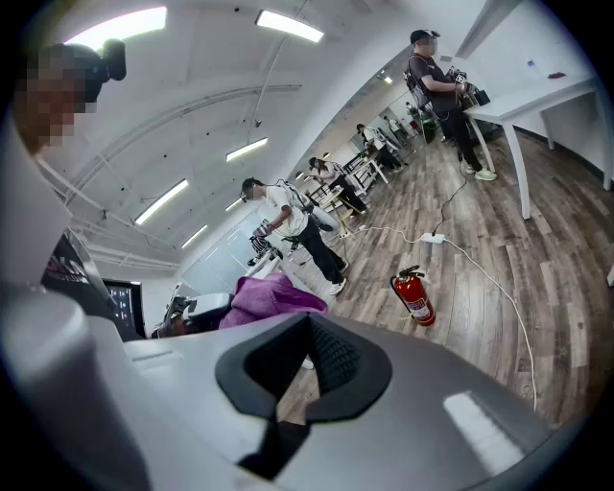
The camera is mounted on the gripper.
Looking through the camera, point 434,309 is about 70 cm away.
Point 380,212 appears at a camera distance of 236 cm.
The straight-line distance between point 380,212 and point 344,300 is 171 cm.
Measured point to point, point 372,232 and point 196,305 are 220 cm apart.
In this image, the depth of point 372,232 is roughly 206 cm.
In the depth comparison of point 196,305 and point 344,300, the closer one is point 196,305.
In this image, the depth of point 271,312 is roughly 14 cm.
